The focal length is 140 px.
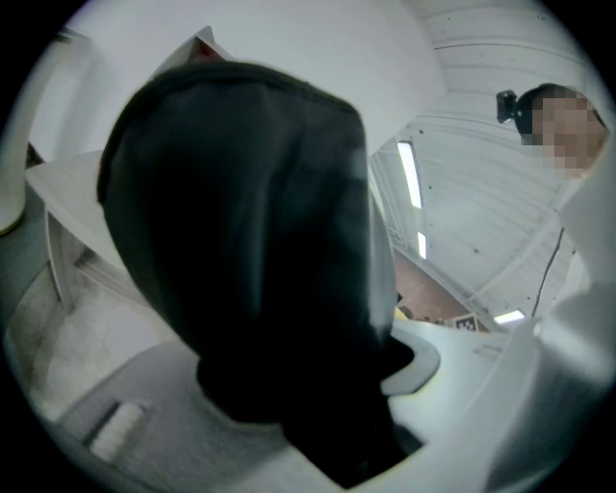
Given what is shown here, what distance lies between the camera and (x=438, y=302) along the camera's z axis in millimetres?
3744

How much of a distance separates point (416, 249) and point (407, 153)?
403.9 centimetres

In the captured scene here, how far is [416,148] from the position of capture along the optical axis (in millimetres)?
1626

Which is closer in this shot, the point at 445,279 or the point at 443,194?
the point at 443,194

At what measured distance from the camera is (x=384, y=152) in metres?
2.294

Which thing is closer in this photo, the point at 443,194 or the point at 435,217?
the point at 443,194

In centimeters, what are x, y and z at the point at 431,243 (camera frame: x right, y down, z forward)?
(316.0, -6.2, 323.0)

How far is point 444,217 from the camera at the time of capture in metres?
2.188

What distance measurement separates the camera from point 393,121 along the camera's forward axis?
69.6 centimetres

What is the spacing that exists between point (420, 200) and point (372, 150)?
177.8 centimetres

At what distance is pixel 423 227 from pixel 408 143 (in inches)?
102.53

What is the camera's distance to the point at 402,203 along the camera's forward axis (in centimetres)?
316.0

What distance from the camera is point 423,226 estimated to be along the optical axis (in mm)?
3099

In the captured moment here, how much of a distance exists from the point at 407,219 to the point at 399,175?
1.452 metres

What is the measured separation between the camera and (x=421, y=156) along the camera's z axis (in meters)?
1.673

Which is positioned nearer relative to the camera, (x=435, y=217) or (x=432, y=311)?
(x=435, y=217)

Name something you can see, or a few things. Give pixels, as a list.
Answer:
- black fabric (240, 241)

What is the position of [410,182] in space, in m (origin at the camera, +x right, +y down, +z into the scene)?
(1.450, -0.935, 1.818)
